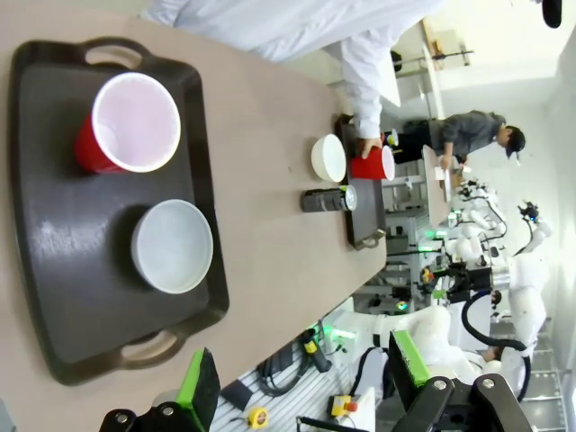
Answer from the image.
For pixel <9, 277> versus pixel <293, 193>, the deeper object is pixel <293, 193>.
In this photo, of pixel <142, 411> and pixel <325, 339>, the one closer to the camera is pixel <142, 411>.
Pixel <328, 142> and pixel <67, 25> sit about 0.58 m from each other.
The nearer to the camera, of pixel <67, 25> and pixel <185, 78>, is pixel <67, 25>.
